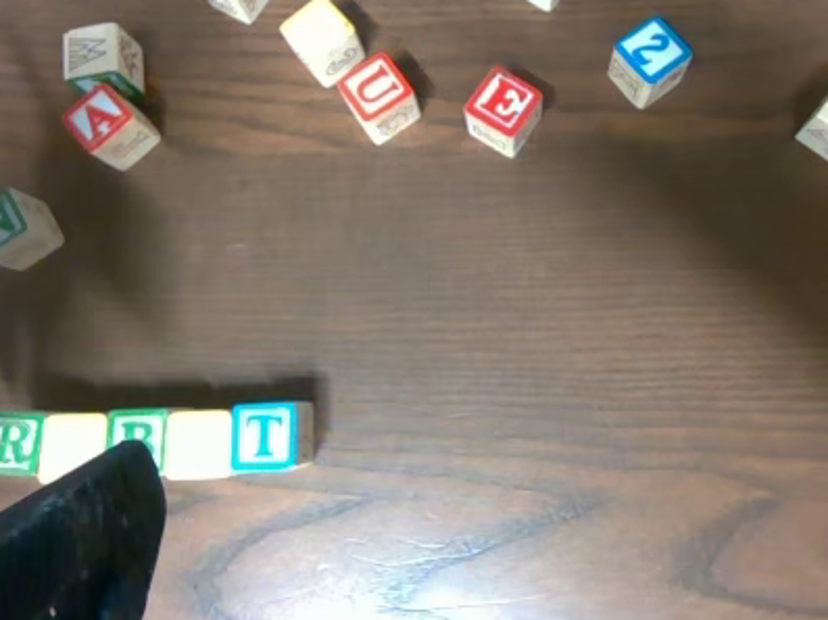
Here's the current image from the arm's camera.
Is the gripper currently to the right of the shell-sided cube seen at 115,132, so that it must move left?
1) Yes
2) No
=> 1
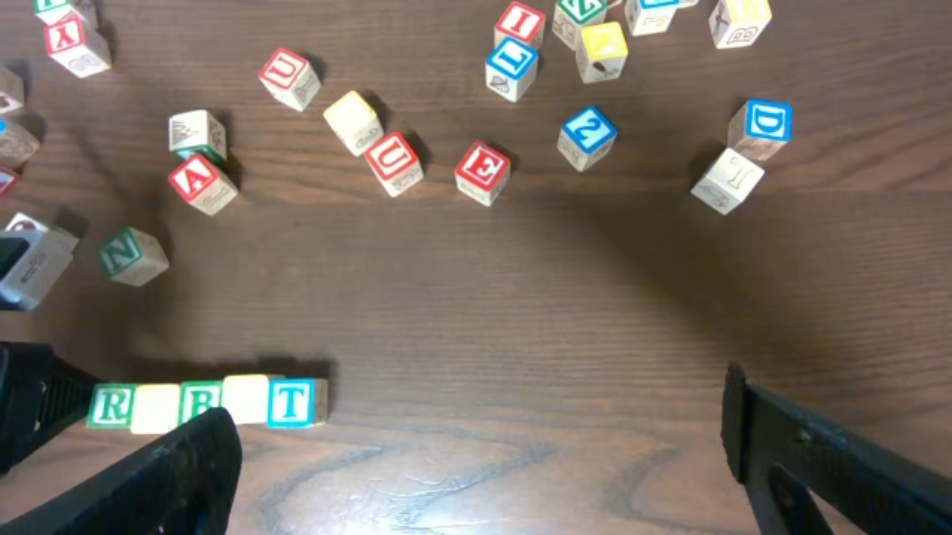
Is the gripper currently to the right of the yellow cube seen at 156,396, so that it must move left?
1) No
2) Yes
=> 2
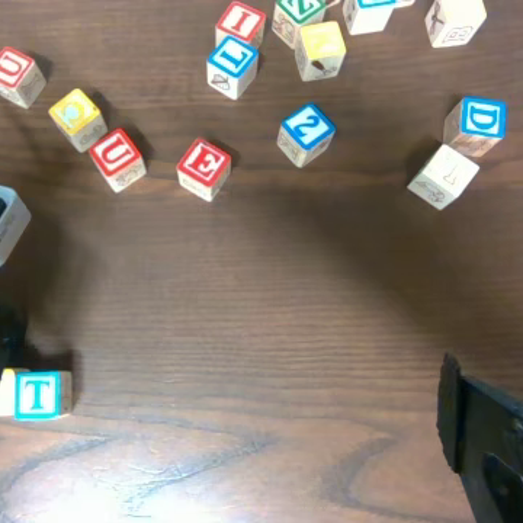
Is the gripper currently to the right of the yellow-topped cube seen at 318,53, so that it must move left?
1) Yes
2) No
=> 2
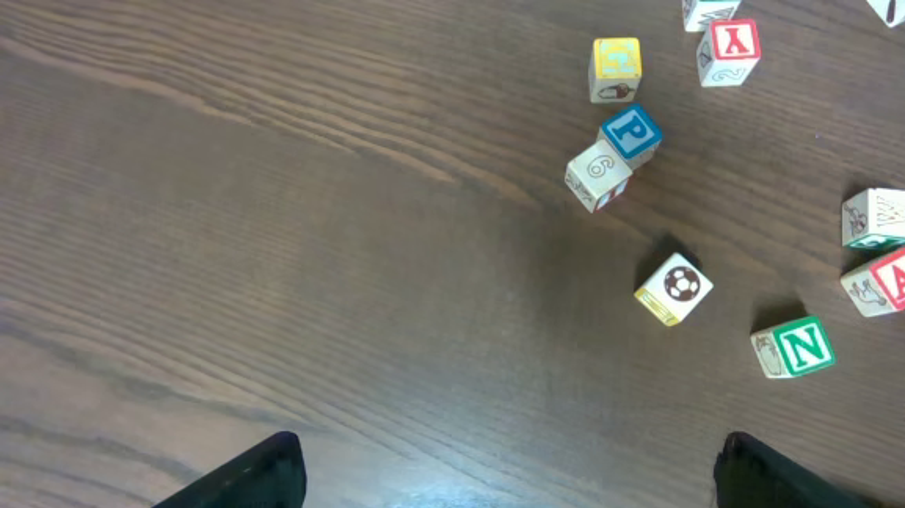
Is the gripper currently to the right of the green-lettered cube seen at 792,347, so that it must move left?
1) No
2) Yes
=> 1
